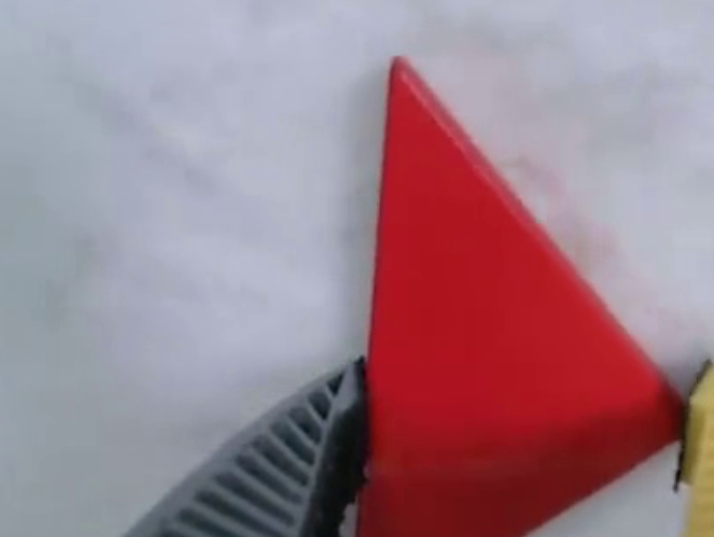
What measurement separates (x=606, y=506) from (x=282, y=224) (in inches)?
2.78

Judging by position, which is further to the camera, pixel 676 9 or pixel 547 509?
pixel 547 509

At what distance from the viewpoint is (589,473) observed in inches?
4.57

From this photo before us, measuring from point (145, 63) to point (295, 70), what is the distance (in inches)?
0.90

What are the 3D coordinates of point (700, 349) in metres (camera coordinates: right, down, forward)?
(0.051, 0.012, 0.114)

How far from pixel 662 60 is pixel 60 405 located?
117 mm

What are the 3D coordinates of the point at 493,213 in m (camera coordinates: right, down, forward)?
(0.019, -0.008, 0.108)

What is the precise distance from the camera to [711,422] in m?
0.101

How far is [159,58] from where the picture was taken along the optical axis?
0.118 meters

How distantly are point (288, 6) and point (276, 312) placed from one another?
4.8cm

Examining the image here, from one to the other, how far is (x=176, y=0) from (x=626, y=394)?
85 millimetres

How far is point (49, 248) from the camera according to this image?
0.136 metres

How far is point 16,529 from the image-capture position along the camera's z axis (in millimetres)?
163

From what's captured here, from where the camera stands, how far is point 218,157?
122mm

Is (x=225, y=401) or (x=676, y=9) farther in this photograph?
(x=225, y=401)

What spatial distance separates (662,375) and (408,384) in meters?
0.038

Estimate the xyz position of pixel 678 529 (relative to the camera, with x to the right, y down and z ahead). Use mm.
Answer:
(53, 43, 127)

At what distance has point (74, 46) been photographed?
0.121m

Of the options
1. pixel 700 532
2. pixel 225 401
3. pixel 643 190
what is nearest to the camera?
pixel 700 532

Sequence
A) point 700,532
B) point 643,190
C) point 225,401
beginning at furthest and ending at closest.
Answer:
point 225,401 > point 643,190 > point 700,532

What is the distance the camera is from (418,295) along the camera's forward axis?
114 mm

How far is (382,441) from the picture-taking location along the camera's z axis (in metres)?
0.123
